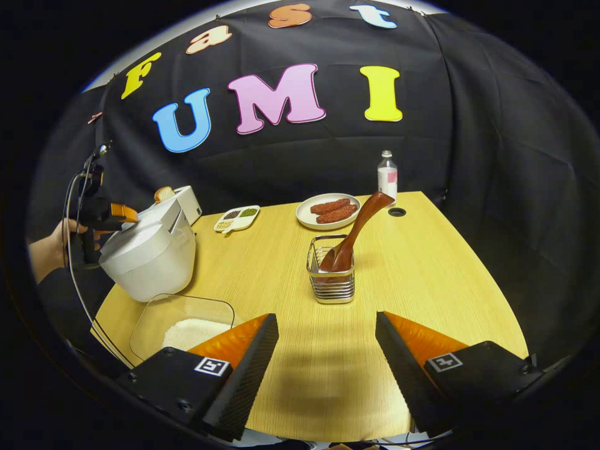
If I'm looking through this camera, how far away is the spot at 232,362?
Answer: Approx. 7.4 cm
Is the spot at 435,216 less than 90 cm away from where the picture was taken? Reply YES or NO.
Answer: YES
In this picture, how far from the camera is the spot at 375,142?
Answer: Approx. 68.7 cm
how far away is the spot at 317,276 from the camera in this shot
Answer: Approx. 28.5 cm
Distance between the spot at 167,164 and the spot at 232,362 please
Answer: Approx. 97.4 cm
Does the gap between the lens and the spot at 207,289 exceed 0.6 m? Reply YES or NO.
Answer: NO
